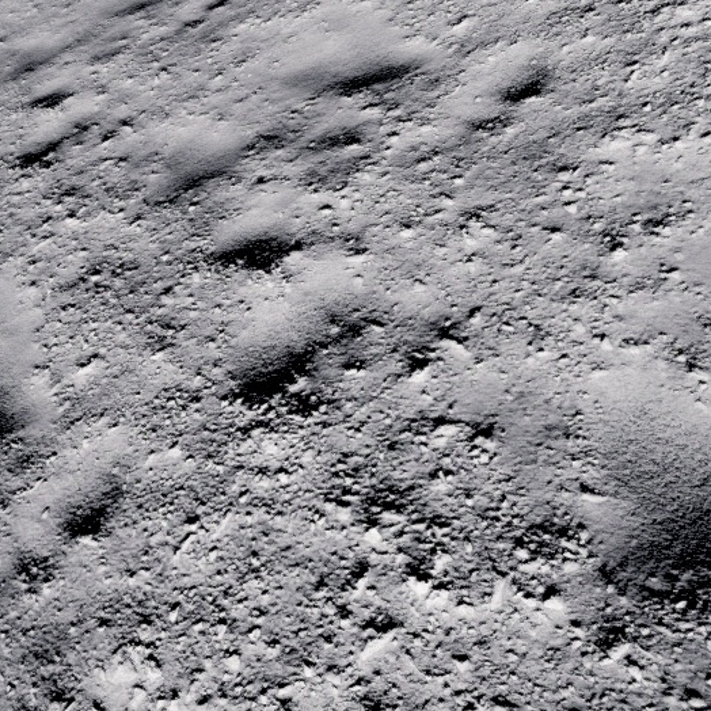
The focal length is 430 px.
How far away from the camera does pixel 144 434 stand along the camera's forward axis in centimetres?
264

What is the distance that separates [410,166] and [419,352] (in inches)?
60.6

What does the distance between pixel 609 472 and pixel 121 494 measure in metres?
2.60

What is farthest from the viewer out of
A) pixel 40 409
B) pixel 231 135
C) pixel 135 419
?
pixel 231 135

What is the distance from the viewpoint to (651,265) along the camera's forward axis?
2.49 meters

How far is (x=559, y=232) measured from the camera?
8.86 feet

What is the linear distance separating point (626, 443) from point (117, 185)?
14.4 feet

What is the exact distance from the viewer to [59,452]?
8.89ft

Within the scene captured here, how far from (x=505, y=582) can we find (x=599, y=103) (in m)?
3.09

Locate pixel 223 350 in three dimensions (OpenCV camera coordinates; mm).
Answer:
(-878, -32, 2808)

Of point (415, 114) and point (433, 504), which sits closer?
point (433, 504)

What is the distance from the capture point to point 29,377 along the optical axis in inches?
120

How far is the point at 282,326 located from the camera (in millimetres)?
2800

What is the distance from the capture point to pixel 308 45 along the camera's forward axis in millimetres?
4232

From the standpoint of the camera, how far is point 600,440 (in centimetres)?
213

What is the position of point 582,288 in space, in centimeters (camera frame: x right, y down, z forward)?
(126, -37, 250)

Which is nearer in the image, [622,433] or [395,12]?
[622,433]

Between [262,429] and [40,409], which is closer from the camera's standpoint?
[262,429]

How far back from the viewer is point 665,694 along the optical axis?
1.68 meters

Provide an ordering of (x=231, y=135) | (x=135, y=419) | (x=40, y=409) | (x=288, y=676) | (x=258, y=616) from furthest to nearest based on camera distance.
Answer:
(x=231, y=135), (x=40, y=409), (x=135, y=419), (x=258, y=616), (x=288, y=676)

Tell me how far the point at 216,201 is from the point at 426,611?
321cm

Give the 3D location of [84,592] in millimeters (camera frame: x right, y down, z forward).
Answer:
(-1480, 1289, 2277)

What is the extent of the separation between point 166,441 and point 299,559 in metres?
1.10
